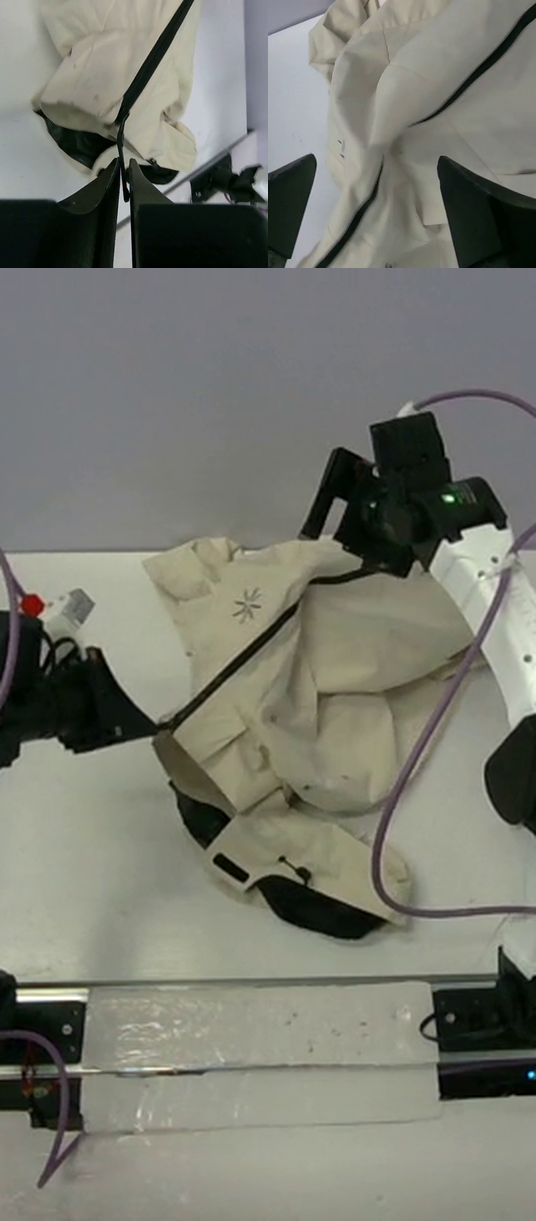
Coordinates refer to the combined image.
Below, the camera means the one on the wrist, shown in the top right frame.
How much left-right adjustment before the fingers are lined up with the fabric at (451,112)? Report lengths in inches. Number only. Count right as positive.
3.5
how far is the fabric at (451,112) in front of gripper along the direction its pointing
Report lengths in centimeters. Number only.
11.1
